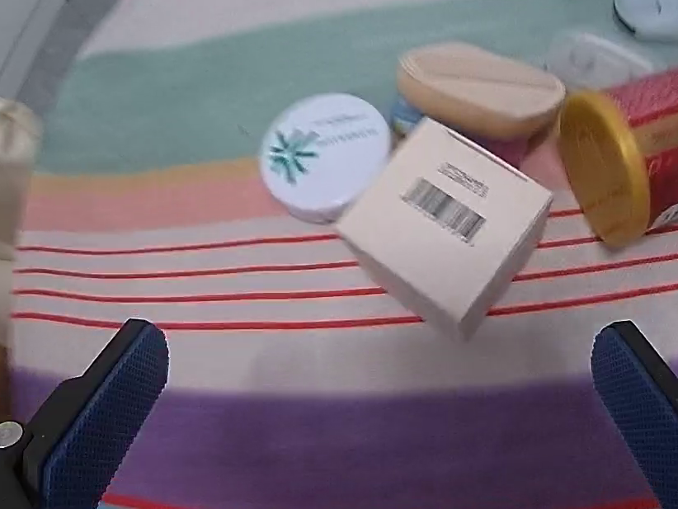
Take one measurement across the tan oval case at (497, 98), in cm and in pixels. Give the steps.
Physical span ≈ 6.3 cm
Opposite edges: (399, 66), (555, 118)
Apparent span = √((555 − 399)² + (118 − 66)²) = 164 px
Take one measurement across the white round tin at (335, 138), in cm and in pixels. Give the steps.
Physical span ≈ 5.7 cm
Opposite edges: (276, 201), (369, 102)
Apparent span = √((369 − 276)² + (201 − 102)²) = 136 px
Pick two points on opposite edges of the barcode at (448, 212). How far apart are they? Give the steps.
Physical span ≈ 2.4 cm
Opposite edges: (412, 188), (477, 231)
Apparent span = √((477 − 412)² + (231 − 188)²) = 78 px
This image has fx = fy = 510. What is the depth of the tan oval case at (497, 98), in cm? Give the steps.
Depth = focal length × physical span ÷ apparent span = 510 × 6.3 ÷ 164 = 19.6 cm
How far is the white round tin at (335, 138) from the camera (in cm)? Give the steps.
Depth = focal length × physical span ÷ apparent span = 510 × 5.7 ÷ 136 = 21.4 cm
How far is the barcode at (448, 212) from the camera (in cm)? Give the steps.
Depth = focal length × physical span ÷ apparent span = 510 × 2.4 ÷ 78 = 15.7 cm
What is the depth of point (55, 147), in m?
0.246
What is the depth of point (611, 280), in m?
0.176
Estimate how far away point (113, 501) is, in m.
0.165
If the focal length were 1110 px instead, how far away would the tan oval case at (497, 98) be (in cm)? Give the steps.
Depth = focal length × physical span ÷ apparent span = 1110 × 6.3 ÷ 164 = 42.6 cm
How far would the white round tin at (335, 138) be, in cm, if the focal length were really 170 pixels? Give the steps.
Depth = focal length × physical span ÷ apparent span = 170 × 5.7 ÷ 136 = 7.1 cm
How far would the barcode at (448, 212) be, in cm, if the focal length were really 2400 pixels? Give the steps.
Depth = focal length × physical span ÷ apparent span = 2400 × 2.4 ÷ 78 = 73.8 cm
